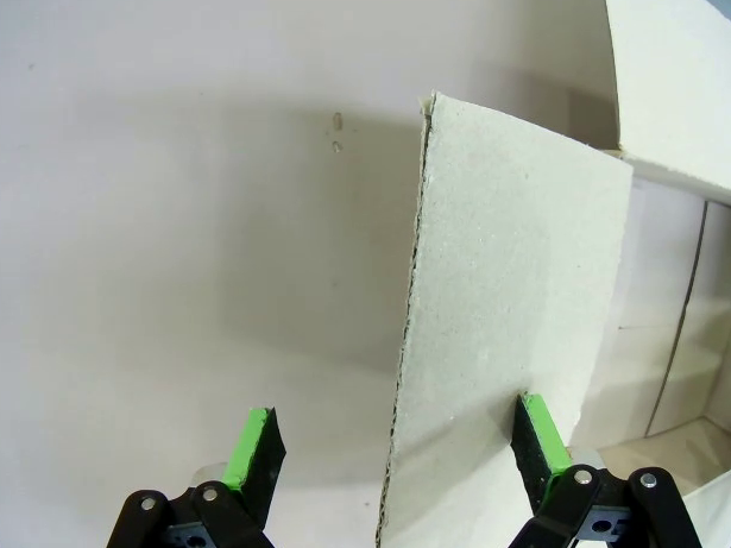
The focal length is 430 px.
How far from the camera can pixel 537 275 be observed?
13.1 cm

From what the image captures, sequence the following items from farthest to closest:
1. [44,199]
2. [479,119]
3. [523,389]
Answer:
[44,199] → [523,389] → [479,119]

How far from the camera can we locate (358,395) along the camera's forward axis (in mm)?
274

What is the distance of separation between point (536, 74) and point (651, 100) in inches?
3.72

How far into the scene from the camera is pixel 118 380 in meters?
0.238

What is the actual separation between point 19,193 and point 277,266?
0.552 feet

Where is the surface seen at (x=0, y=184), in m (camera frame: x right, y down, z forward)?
(-0.220, -0.056, 0.190)

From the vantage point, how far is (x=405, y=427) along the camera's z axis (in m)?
0.124

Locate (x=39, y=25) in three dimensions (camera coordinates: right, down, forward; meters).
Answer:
(-0.192, -0.149, 0.171)

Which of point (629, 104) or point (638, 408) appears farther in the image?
point (638, 408)

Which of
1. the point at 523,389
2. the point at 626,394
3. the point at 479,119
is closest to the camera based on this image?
the point at 479,119

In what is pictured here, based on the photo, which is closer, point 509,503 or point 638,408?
point 509,503

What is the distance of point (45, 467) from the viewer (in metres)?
0.240

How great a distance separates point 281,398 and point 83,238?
0.514 ft

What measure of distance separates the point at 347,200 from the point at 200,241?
8.6 cm

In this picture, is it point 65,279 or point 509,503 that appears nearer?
point 509,503

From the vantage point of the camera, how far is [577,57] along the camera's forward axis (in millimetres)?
245

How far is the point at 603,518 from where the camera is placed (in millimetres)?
83

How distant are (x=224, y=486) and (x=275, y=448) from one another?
33 millimetres

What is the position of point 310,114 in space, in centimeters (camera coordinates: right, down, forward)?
(-3.0, -8.7, 22.3)

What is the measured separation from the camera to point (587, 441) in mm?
336

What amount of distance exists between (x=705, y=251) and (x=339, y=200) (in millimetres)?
339

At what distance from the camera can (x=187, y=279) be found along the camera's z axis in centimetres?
23.2
